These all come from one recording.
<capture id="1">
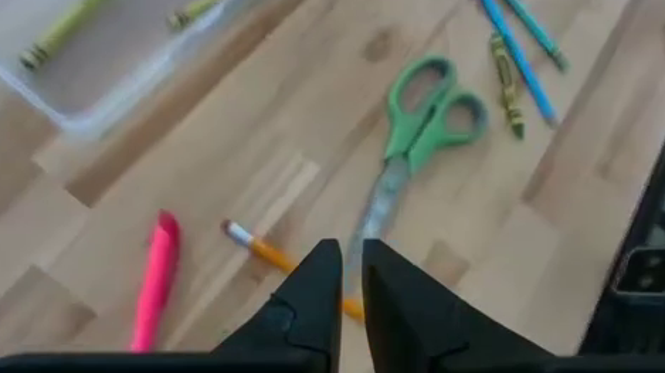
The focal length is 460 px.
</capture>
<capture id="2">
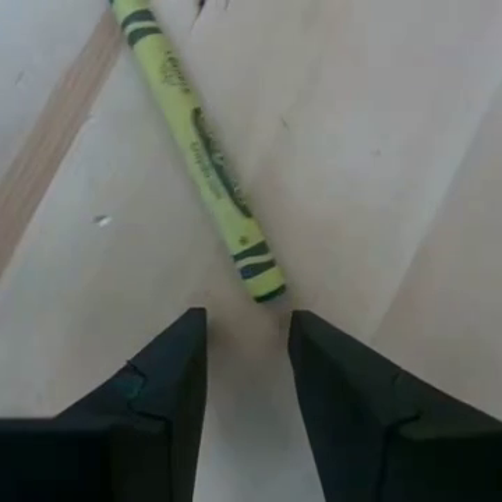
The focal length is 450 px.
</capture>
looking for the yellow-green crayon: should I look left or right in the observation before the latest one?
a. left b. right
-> a.
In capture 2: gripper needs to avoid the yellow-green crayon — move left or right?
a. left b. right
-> b.
